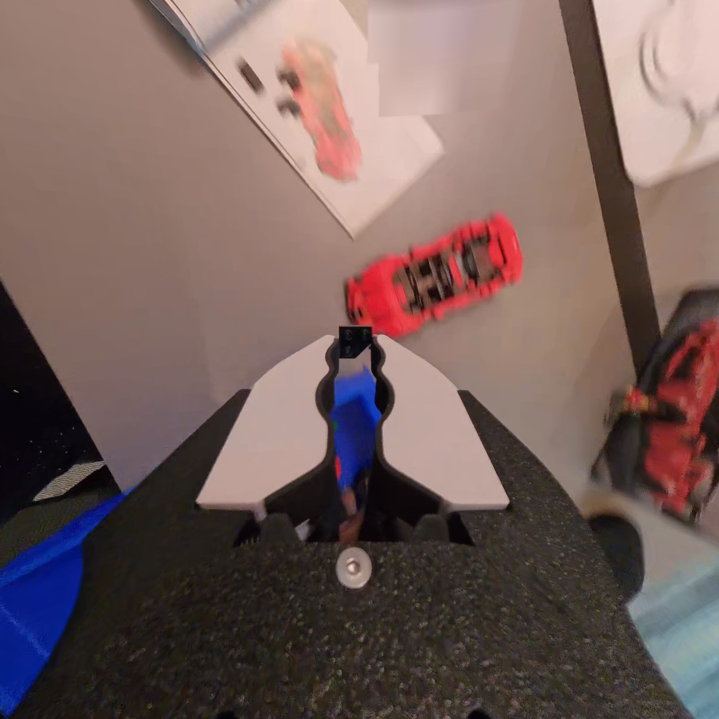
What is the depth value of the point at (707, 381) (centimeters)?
31.2 centimeters

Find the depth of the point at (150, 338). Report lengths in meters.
0.267 meters

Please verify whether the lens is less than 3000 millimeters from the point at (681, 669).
yep

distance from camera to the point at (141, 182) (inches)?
9.9 inches

